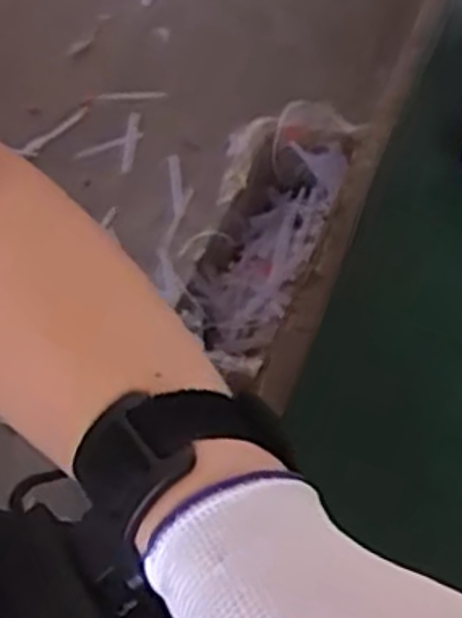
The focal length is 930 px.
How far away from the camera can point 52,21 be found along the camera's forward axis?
172.3 cm

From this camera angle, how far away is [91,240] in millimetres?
336

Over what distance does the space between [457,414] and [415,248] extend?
0.099 meters

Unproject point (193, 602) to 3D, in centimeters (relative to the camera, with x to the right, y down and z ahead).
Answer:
(-0.9, 7.2, 22.3)

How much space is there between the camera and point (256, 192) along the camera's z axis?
1.249 m

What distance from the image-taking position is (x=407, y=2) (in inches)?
67.28

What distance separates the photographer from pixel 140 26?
1.672m

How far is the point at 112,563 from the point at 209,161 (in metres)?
1.240

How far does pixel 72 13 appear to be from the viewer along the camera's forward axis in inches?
67.46

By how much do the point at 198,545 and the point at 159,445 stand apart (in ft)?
0.111

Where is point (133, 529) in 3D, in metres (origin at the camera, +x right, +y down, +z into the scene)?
(-0.027, 0.060, 0.250)

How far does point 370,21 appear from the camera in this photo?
173.3cm

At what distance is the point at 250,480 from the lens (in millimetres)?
243

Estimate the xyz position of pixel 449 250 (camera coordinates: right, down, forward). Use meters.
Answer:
(0.120, -0.031, 0.509)

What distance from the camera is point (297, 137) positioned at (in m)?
1.233

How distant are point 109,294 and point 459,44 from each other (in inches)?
13.67

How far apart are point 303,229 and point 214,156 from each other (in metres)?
0.306

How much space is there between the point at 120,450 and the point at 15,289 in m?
0.082
